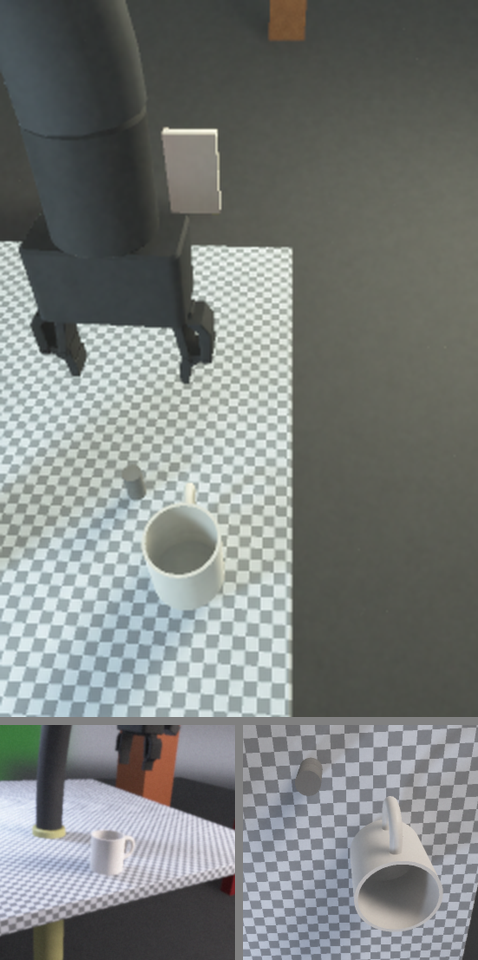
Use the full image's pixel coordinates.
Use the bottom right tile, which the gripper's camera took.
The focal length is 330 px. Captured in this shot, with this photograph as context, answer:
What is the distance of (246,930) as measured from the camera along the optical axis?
0.365 m

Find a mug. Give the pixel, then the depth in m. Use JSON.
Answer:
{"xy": [397, 884], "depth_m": 0.331}

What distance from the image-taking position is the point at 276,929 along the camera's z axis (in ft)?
1.206

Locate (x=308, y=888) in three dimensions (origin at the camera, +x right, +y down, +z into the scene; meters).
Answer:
(-0.056, 0.049, 0.344)

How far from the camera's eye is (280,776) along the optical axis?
286mm

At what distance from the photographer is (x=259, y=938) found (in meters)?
0.373

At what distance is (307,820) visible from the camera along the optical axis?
0.308 metres

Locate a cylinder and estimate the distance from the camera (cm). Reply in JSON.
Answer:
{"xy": [309, 777], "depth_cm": 24.7}

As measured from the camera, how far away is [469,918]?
1.242 ft

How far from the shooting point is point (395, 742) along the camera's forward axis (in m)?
0.281

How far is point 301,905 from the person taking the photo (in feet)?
1.162
